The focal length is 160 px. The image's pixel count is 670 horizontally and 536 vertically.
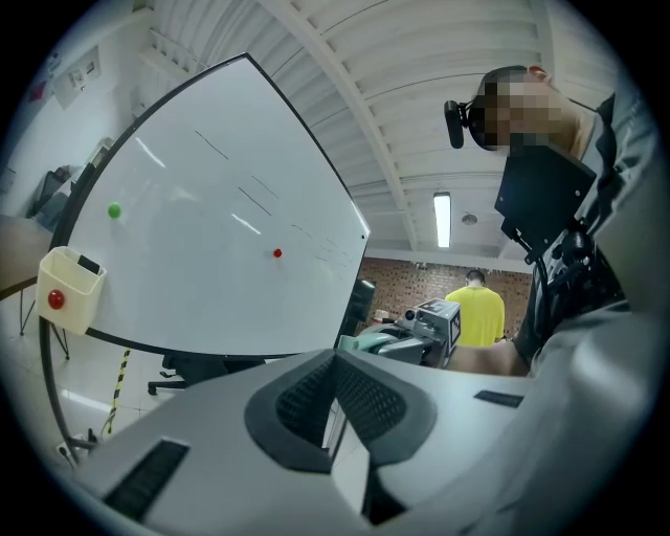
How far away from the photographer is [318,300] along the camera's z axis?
876 millimetres

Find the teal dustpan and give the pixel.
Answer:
(366, 340)

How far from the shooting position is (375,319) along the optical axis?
3240 millimetres

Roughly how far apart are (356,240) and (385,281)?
2841 millimetres

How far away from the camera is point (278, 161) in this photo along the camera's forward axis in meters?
0.53

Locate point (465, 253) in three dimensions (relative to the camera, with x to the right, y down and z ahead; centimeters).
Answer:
(297.0, -29.2, 299.1)

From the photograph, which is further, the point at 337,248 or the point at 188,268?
the point at 337,248

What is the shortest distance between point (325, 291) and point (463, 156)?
234.7 centimetres

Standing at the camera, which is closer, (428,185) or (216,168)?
(216,168)

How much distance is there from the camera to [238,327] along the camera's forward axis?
0.50m

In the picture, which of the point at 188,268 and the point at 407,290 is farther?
the point at 407,290

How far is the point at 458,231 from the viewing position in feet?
9.13

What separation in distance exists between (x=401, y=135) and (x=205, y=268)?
2.35 metres

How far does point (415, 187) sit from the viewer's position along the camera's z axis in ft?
7.41

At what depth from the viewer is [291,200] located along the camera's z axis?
24.50 inches

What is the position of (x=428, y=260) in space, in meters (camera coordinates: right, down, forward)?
(2.205, -0.153, 3.389)

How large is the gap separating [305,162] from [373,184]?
2299mm

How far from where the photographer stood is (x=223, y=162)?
0.37 meters
